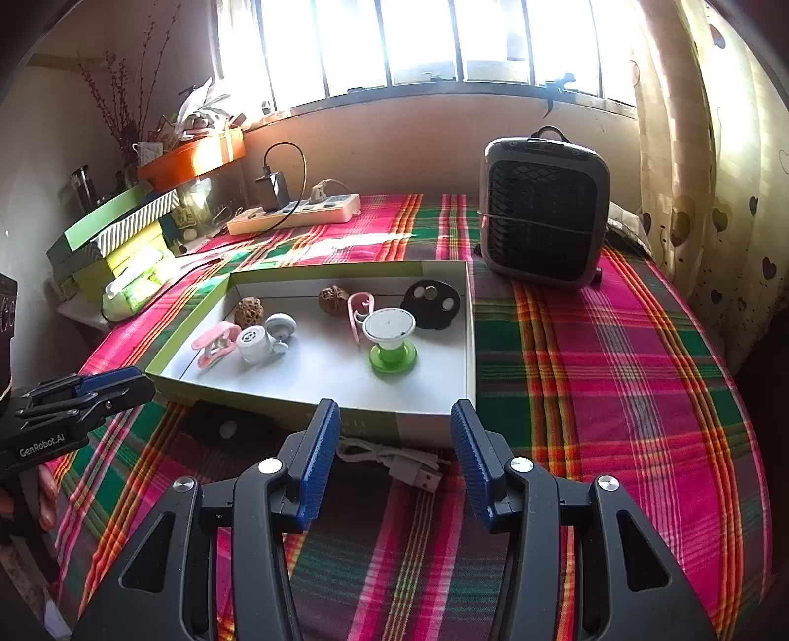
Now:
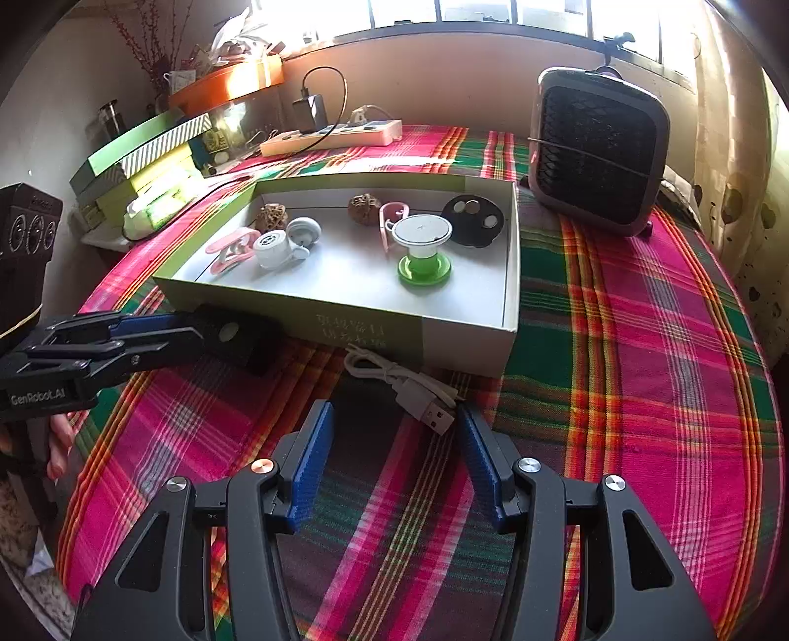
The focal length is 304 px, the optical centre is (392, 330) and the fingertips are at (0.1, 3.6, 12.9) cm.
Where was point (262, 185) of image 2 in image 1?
[236, 276]
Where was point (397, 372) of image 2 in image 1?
[385, 452]
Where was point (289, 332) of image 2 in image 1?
[282, 425]
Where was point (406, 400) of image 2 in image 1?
[398, 472]
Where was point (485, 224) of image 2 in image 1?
[444, 307]
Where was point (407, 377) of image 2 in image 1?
[394, 454]
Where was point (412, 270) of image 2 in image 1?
[383, 360]
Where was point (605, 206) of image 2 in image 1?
[553, 267]
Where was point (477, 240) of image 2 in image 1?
[437, 323]
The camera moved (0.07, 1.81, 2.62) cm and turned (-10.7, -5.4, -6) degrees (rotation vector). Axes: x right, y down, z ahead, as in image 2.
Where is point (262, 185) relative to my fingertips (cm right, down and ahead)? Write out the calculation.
Same point in image 1: (236, 276)
Lens distortion: too large to triangulate
Estimated depth ≈ 25.5 cm
Right of the camera ≈ -12.8 cm
Down from the camera ≈ -14.4 cm
Offset = (right, down, depth) - fingertips = (-12.8, -14.4, 25.5) - (0.1, 3.6, 12.9) = (-12.9, -18.0, 12.6) cm
If I closed now, would that point be between the fingertips? no
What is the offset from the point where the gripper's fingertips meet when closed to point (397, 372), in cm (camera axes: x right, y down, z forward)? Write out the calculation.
Same point in image 1: (385, 452)
Lens distortion: too large to triangulate
Estimated depth ≈ 13.3 cm
Right of the camera = (x - centre x) × depth / focal length = (397 - 392) × 13.3 / 304 = 0.2 cm
Down from the camera = (y - centre y) × depth / focal length = (372 - 330) × 13.3 / 304 = 1.8 cm
Offset = (right, down, depth) - fingertips = (0.2, 1.8, 13.3) - (0.1, 3.6, 12.9) = (0.1, -1.8, 0.4) cm
If I closed now, would that point be between the fingertips? maybe
